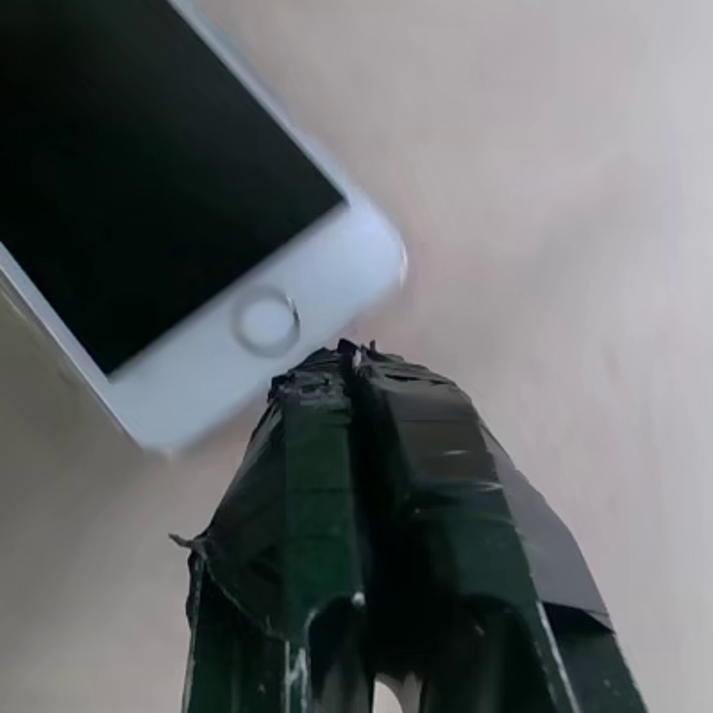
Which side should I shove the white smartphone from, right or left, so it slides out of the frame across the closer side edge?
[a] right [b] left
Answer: a
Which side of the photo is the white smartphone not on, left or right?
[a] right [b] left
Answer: a
